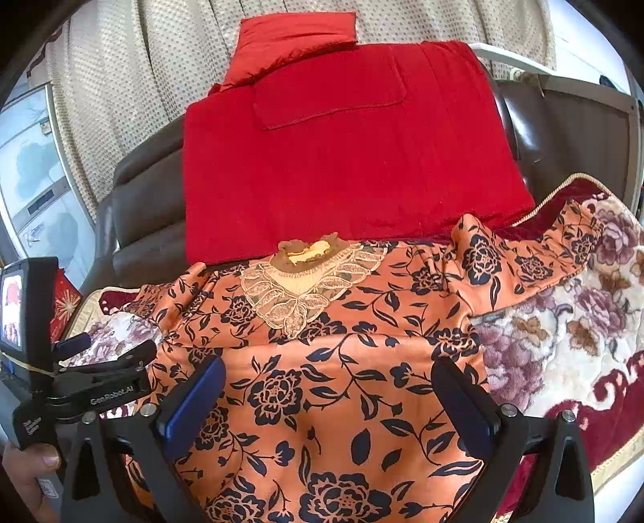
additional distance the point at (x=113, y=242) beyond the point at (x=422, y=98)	298 mm.
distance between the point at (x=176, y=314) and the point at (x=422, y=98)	668 mm.
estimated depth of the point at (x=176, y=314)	376 mm.
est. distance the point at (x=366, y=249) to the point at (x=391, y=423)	293 mm.
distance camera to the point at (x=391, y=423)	195 mm.
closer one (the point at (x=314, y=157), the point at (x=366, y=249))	The point at (x=366, y=249).
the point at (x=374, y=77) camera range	427 mm.
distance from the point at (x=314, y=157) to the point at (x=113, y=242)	860 mm.
